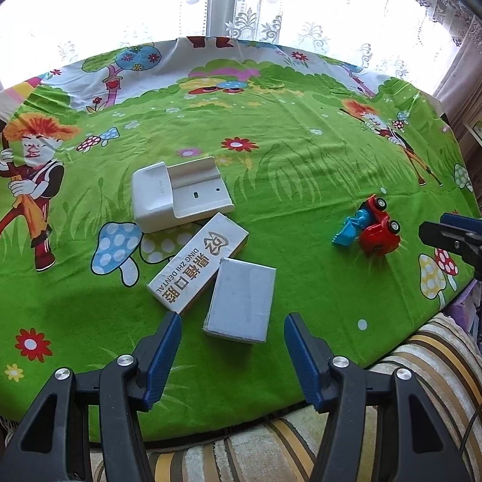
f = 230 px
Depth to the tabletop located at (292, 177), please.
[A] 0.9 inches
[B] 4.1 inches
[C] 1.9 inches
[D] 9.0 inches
D

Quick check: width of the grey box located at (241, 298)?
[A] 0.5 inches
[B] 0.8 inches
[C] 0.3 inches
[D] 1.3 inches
D

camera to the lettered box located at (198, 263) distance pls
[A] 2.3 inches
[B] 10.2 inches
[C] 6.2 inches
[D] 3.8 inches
C

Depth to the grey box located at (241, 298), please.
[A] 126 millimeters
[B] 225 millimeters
A

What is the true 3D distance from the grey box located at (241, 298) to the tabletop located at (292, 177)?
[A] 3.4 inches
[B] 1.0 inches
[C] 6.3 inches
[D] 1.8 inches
C

